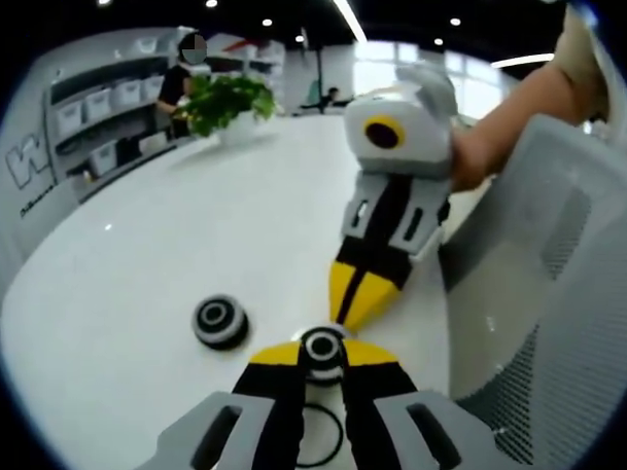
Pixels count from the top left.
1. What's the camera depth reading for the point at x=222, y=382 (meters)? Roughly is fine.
Roughly 0.11 m
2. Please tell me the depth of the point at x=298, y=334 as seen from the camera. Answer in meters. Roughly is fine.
Roughly 0.13 m
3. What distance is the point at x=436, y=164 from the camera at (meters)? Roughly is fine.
Roughly 0.12 m
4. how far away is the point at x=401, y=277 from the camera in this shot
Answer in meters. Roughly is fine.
Roughly 0.13 m
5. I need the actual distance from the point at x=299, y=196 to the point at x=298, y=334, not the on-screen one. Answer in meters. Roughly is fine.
Roughly 0.23 m
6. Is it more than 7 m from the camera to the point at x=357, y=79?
No
